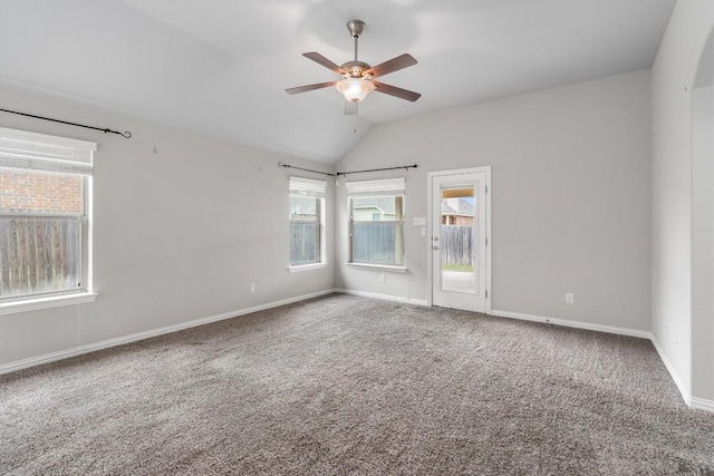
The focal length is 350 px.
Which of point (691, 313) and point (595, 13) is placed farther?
point (595, 13)

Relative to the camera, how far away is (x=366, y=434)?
2127mm

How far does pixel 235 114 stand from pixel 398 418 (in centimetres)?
387

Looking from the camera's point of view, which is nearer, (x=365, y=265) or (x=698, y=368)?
(x=698, y=368)

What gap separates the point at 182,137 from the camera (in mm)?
4234

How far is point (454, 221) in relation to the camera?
5.23 metres

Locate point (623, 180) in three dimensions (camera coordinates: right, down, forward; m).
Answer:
(3.04, -0.66, 3.96)

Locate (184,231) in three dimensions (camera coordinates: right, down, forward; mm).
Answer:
(-2123, -82, 4277)

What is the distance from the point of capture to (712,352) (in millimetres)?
2361

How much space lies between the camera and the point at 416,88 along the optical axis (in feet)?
14.4

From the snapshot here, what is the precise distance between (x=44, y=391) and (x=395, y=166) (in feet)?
16.1

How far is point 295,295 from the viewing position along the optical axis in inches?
227

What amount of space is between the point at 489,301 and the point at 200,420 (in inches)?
154

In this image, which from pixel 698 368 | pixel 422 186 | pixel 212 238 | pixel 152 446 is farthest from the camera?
pixel 422 186

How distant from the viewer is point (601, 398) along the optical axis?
8.41 feet

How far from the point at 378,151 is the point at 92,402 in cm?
489

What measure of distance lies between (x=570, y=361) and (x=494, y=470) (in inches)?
75.8

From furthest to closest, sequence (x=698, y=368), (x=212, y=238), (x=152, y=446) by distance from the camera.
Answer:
1. (x=212, y=238)
2. (x=698, y=368)
3. (x=152, y=446)

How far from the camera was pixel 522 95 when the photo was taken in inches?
180

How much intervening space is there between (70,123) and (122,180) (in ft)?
2.15

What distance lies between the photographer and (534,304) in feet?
15.0

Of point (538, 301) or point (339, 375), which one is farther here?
point (538, 301)

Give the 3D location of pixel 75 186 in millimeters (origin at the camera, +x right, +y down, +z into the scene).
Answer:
(-2820, -514, 3477)
